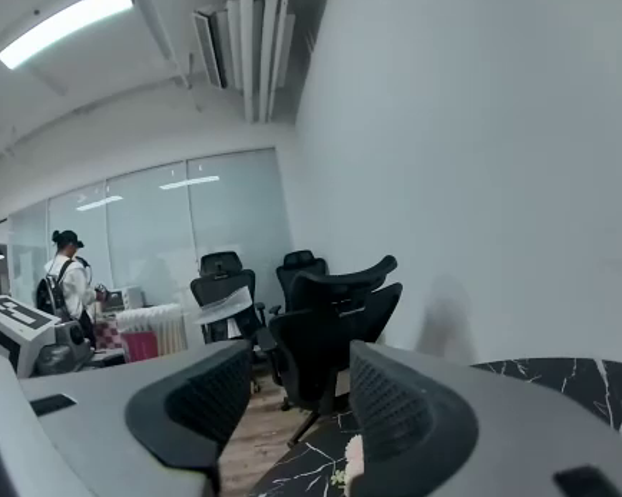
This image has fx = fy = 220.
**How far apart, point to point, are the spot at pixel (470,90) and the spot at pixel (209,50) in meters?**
2.17

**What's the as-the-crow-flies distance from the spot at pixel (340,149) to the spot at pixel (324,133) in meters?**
0.36

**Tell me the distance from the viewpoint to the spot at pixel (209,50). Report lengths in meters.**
1.42

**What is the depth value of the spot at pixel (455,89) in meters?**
0.51

